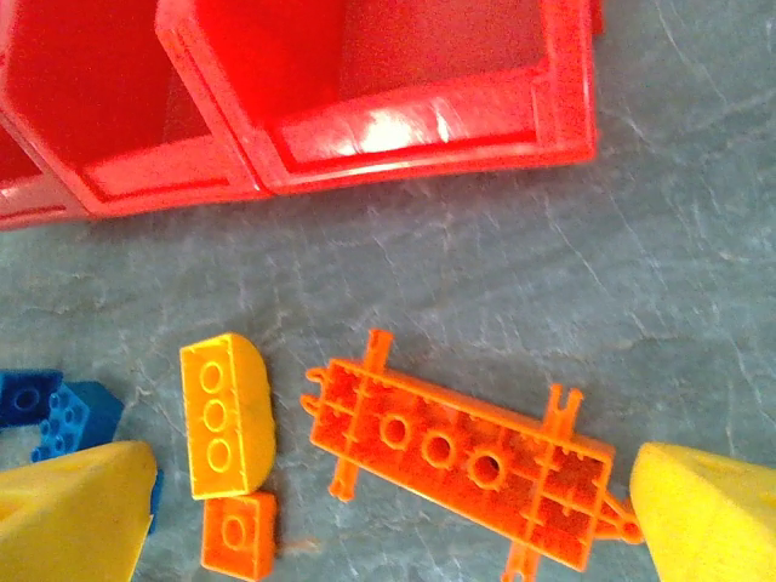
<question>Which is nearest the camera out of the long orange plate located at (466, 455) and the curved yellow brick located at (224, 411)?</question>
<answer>the long orange plate</answer>
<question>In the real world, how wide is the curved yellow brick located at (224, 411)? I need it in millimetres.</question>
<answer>38 millimetres</answer>
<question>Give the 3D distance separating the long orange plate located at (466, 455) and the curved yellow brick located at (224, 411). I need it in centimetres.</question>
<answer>10.3 centimetres</answer>
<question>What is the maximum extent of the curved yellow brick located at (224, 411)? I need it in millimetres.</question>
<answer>64 millimetres</answer>
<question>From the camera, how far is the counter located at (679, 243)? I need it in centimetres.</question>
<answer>14.5 centimetres</answer>
